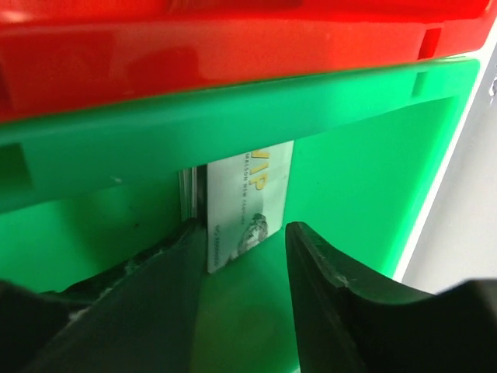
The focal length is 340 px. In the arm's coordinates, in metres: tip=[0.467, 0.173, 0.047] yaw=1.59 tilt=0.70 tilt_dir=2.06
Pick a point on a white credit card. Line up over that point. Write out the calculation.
White credit card: pixel (247, 176)
Going straight down, the gripper lands at: (240, 222)
Offset right in the image: about 0.003 m
Offset up in the image: about 0.023 m
Image right, in the arm's axes = (cos(yaw), sin(yaw)) = (cos(1.59), sin(1.59)) = (-0.019, 1.000)
Image up, in the arm's axes = (-sin(yaw), cos(yaw)) = (-1.000, -0.019)
Move = offset right * image right + offset up * image up = 0.003 * (-0.019, 1.000) + 0.023 * (-1.000, -0.019) = (-0.023, 0.003) m
Target = tip + move = (0.467, 0.173) + (-0.023, 0.003) = (0.444, 0.176) m
Length of the move = sqrt((-0.023)^2 + 0.003^2) = 0.023 m
Lined up to begin with (within 0.02 m)? 0.023 >= 0.02, so no
